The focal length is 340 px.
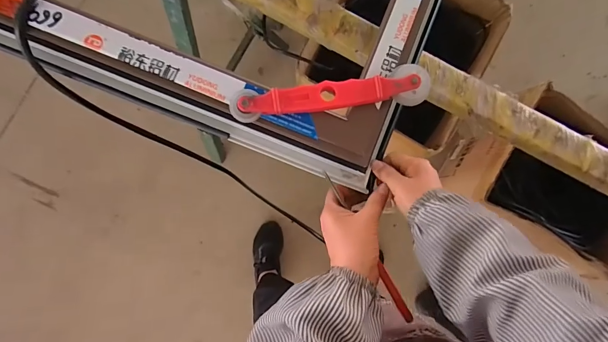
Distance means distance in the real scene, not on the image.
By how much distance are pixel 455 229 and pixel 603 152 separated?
0.286 metres

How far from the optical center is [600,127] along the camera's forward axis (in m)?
0.869

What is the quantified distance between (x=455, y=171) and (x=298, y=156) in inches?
32.31

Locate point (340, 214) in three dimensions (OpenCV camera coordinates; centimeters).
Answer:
(4.1, 4.7, 37.2)

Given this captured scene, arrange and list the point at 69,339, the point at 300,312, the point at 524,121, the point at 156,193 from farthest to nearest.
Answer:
the point at 69,339 > the point at 156,193 > the point at 524,121 > the point at 300,312

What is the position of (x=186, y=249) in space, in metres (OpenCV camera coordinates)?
(-0.451, 0.301, 1.377)

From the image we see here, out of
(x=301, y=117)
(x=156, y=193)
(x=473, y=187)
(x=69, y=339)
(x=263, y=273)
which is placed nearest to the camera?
(x=301, y=117)

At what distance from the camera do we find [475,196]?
86.7 cm

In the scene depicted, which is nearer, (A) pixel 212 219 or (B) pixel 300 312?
(B) pixel 300 312

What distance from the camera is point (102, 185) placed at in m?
1.284

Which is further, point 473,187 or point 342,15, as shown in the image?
point 473,187

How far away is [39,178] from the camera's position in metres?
1.286

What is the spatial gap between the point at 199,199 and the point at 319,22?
1.034m

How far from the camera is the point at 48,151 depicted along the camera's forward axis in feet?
4.056

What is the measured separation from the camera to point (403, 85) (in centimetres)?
32.9

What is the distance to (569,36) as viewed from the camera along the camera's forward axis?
1337 mm

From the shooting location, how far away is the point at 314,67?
98.8cm

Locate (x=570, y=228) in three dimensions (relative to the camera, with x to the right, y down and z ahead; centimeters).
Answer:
(78.8, 17.0, 95.4)

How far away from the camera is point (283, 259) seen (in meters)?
1.209

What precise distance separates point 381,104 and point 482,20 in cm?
90.7

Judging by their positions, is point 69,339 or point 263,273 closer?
point 263,273

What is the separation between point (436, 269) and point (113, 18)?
5.209ft

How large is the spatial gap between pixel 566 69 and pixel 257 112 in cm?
161.6
